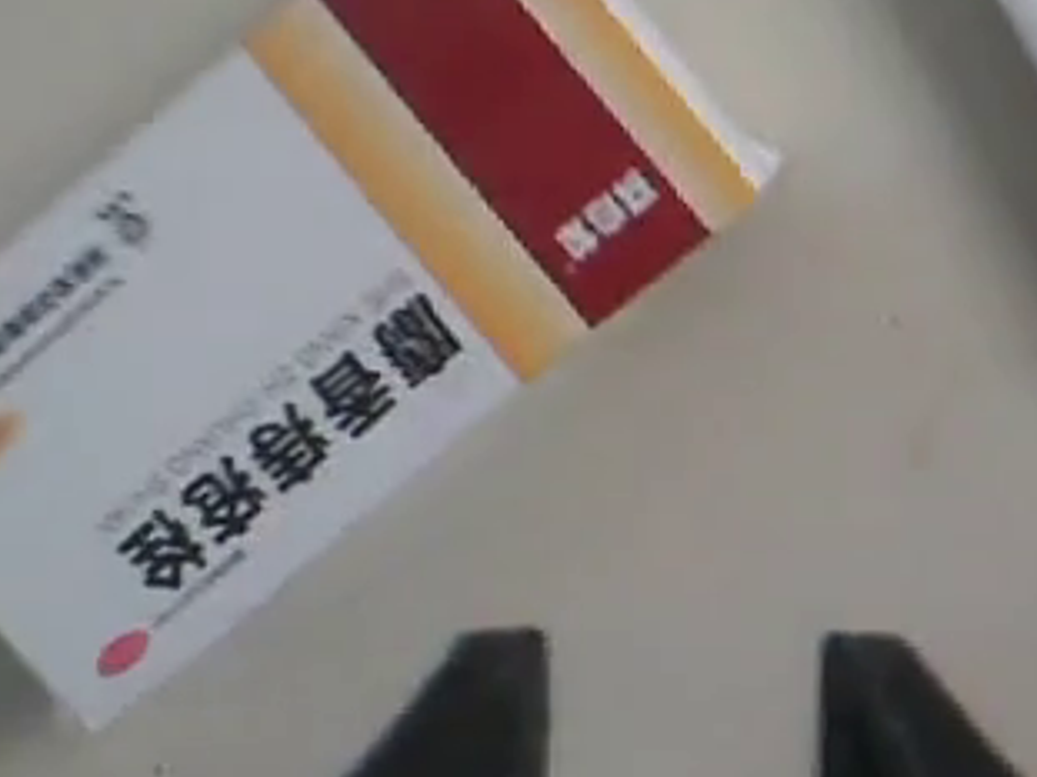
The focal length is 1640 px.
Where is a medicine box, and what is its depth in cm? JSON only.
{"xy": [291, 275], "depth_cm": 22.1}
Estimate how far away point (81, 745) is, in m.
0.270
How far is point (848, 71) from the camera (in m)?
0.238
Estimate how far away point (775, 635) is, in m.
0.251
